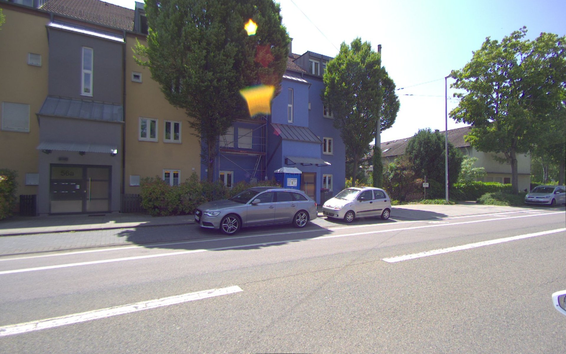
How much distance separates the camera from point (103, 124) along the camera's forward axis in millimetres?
12788

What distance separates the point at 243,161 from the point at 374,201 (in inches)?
347

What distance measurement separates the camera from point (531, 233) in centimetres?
842

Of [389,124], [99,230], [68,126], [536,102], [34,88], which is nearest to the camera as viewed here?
[99,230]

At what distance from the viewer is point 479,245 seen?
6761 millimetres

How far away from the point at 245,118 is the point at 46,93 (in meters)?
9.56

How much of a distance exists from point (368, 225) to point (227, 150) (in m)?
9.54

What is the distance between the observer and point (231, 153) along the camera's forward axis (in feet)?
60.4

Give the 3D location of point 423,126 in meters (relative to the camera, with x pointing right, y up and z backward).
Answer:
(13.78, 5.00, -28.97)

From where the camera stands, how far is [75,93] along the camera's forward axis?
1351cm

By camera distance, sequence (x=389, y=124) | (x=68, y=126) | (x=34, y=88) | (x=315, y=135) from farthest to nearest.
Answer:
(x=389, y=124) → (x=315, y=135) → (x=34, y=88) → (x=68, y=126)

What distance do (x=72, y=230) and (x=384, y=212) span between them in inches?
495

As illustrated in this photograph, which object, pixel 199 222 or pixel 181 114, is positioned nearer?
pixel 199 222

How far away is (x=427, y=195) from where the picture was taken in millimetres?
25972

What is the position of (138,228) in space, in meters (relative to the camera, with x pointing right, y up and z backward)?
(-5.01, -1.61, -9.89)

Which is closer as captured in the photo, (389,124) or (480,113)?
(389,124)

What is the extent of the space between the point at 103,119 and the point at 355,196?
11614 millimetres

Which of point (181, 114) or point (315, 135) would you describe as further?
point (315, 135)

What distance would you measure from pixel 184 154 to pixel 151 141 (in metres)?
1.88

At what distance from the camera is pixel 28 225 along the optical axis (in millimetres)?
9511

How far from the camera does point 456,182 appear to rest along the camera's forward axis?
28930mm

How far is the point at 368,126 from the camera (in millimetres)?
20221

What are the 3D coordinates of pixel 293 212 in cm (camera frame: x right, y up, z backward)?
(32, -122, -1117)
